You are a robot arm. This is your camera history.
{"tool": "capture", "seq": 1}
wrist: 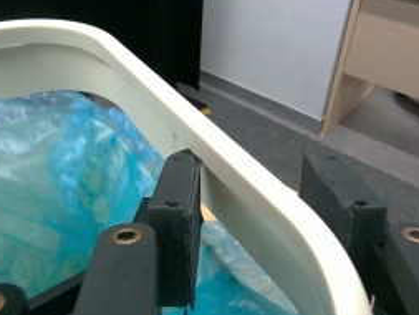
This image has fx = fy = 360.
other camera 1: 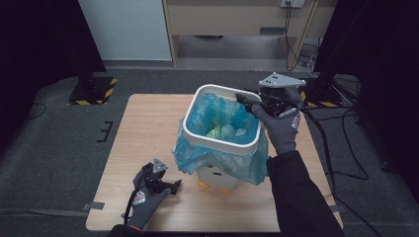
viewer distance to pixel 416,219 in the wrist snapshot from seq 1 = 130 centimeters
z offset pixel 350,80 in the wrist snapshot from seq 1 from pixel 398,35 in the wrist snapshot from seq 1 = 34 centimeters
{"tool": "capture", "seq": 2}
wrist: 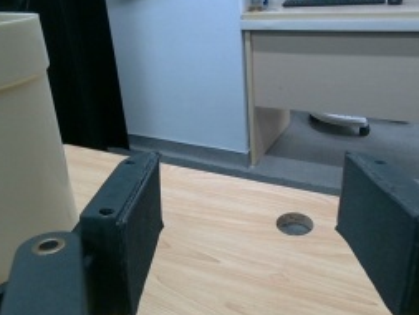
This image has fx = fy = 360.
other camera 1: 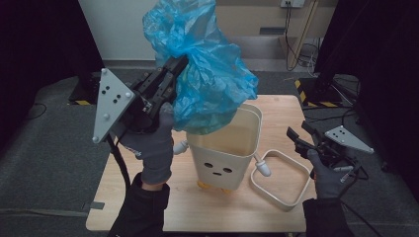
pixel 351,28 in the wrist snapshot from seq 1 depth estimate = 138 centimeters
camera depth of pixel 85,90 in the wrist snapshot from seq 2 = 169 centimeters
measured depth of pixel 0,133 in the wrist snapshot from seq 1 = 14 centimeters
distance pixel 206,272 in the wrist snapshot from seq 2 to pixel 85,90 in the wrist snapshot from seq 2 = 146 centimeters
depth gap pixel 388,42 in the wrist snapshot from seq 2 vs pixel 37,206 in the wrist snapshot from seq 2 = 112 centimeters
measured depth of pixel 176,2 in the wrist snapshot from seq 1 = 155 centimeters
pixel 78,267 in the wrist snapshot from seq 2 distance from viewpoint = 6 centimeters
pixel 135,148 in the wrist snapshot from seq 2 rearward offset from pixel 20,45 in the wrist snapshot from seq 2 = 199 centimeters
